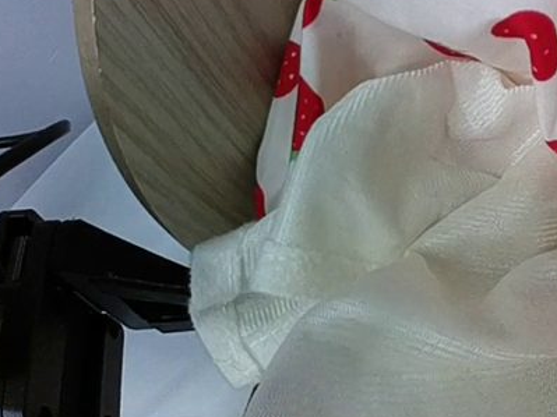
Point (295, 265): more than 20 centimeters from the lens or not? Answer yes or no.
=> No.
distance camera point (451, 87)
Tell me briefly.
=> From the lens, point (451, 87) is about 11.0 centimeters away.
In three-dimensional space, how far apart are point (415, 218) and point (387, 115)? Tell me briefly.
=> Straight-line distance, point (415, 218) to point (387, 115): 2.7 centimeters.
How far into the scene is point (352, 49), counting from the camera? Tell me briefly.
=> By my estimate, point (352, 49) is 10.5 centimeters from the camera.
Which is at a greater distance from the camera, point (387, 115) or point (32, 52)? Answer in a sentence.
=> Of point (387, 115) and point (32, 52), the more remote from the camera is point (32, 52).
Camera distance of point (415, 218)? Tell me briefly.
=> Point (415, 218) has a depth from the camera of 11.5 centimeters.
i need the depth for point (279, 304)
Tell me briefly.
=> Point (279, 304) has a depth from the camera of 10.6 centimeters.
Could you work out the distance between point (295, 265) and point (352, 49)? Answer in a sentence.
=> Point (352, 49) lies at a distance from point (295, 265) of about 5.0 centimeters.
